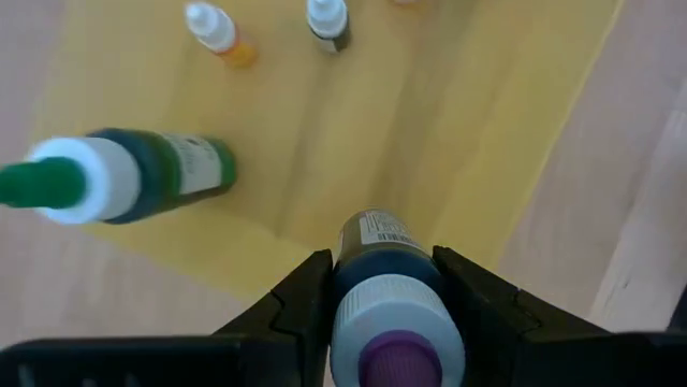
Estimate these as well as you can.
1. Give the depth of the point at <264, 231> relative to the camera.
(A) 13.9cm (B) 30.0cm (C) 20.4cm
(C) 20.4cm
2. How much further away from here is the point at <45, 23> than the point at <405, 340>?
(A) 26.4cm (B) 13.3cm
(B) 13.3cm
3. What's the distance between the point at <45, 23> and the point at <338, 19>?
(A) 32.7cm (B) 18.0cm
(B) 18.0cm
